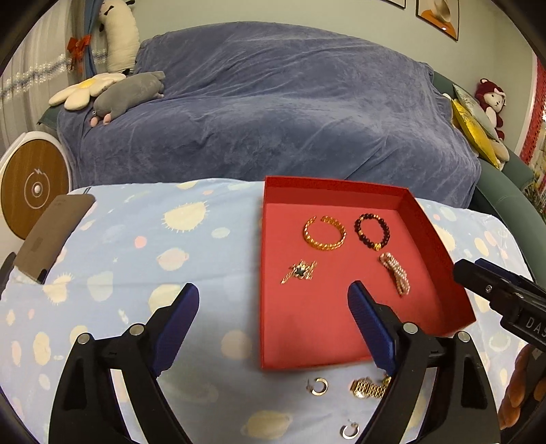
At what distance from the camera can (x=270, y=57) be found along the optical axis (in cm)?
82.6

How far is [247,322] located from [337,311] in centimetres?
9.6

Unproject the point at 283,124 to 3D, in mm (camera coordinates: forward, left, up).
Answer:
(680, -32, 370)

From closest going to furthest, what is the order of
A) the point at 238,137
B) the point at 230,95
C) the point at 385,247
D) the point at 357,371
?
the point at 357,371
the point at 385,247
the point at 238,137
the point at 230,95

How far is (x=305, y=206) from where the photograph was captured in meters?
0.322

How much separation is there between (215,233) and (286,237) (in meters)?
0.094

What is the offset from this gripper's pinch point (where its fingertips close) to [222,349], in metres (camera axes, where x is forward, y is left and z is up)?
(0.043, 0.049, -0.079)

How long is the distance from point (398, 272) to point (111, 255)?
38.1cm

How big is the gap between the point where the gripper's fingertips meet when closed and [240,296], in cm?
9.9

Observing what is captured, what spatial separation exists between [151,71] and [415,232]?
61.25 inches

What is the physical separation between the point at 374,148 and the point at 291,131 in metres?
0.325

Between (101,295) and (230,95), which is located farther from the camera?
(230,95)

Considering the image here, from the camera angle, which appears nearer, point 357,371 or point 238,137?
point 357,371

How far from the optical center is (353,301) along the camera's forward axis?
0.104m

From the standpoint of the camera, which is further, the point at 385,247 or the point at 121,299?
the point at 385,247

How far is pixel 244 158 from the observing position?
72.9 centimetres

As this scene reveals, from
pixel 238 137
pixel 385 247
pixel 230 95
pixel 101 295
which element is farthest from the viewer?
pixel 230 95

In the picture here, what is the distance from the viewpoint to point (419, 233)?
0.886ft

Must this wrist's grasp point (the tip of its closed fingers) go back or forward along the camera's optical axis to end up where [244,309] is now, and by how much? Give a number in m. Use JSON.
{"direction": "forward", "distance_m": 0.075}

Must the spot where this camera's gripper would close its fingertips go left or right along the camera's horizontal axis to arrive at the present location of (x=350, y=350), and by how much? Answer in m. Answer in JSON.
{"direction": "right", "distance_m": 0.077}

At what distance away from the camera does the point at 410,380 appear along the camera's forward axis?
0.043 meters

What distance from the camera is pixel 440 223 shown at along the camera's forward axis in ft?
1.084

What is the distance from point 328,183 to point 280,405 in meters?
0.282

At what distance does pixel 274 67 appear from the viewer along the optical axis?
2.765ft

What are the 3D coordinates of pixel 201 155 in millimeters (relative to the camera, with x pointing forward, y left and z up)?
(720, 269, 274)

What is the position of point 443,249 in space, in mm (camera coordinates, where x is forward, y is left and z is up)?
(213, -225, -26)

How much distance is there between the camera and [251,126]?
676 millimetres
